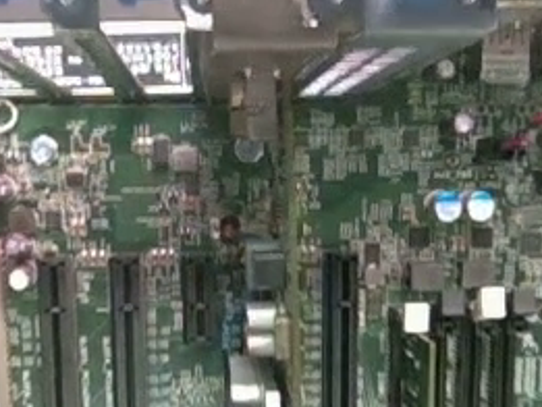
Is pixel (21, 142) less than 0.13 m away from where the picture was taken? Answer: nope
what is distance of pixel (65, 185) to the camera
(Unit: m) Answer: Close to 0.233 m.
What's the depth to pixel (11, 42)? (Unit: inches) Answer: Around 5.6 in.
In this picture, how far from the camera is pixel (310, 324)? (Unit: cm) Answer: Estimated at 23.7 cm.
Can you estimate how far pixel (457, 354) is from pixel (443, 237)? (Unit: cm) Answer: They're about 3.4 cm apart.
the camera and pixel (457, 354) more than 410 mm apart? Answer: nope
